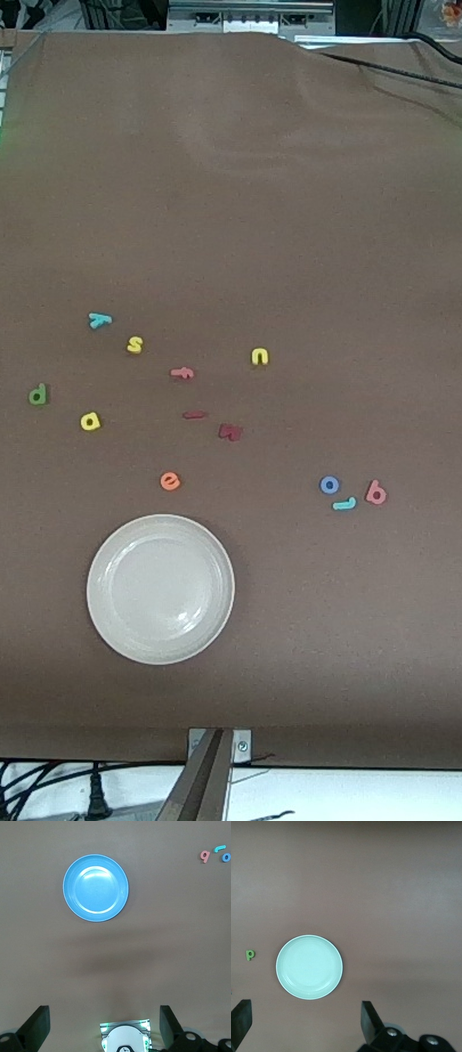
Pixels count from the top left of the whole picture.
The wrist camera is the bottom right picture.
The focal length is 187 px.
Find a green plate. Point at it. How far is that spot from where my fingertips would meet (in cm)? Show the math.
Where the fingertips would meet: at (307, 1005), depth ≈ 16.4 cm
Green plate: at (310, 966), depth ≈ 57.4 cm
Forward = object depth − fingertip depth = 57.4 − 16.4 = 41.0 cm
Right of the fingertips ≈ -2.0 cm
Down from the fingertips ≈ 3.2 cm
Distance = √(forward² + right² + down²) = √(41.0² + (-2.0)² + 3.2²) = 41.2 cm
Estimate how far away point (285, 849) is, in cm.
54.3
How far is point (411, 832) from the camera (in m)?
0.529
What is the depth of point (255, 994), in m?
0.596
